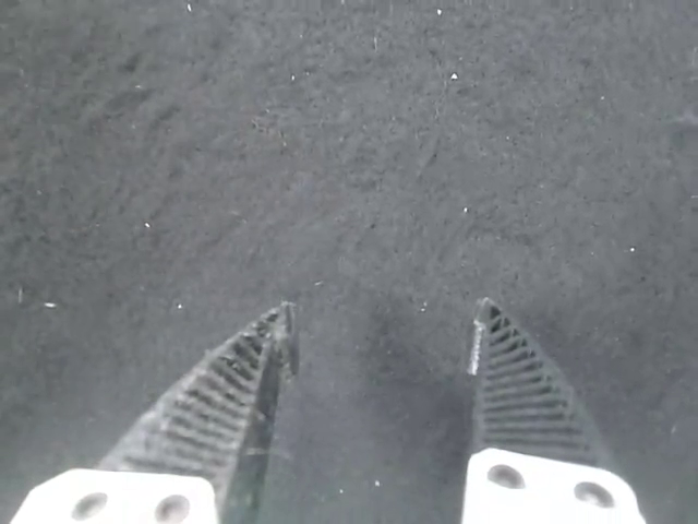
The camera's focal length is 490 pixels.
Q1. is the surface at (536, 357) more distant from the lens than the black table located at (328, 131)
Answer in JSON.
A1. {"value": false}

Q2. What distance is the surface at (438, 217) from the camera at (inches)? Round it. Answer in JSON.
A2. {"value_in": 6}

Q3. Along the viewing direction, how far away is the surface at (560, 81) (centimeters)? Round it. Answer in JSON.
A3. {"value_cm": 17}

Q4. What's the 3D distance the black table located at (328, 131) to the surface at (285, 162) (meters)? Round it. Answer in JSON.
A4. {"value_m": 0.02}

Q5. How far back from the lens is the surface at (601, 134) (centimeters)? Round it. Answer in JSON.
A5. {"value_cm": 17}

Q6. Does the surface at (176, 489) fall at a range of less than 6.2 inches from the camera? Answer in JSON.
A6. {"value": true}

